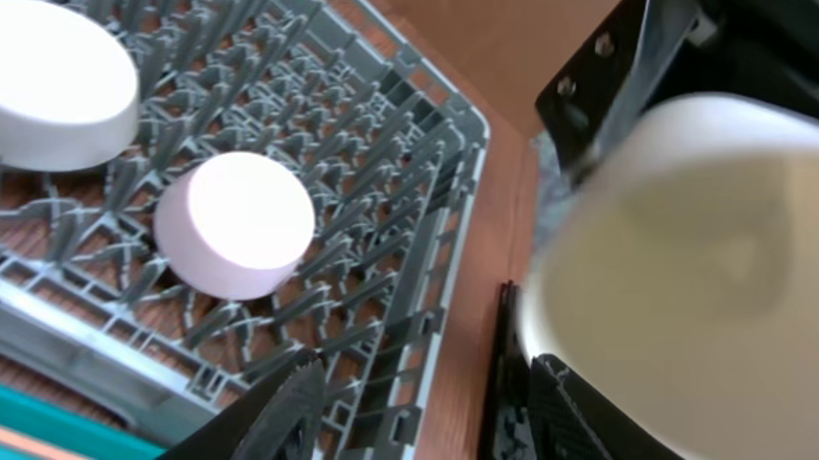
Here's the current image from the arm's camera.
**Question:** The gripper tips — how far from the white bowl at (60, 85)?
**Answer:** Estimated at 31.6 centimeters.

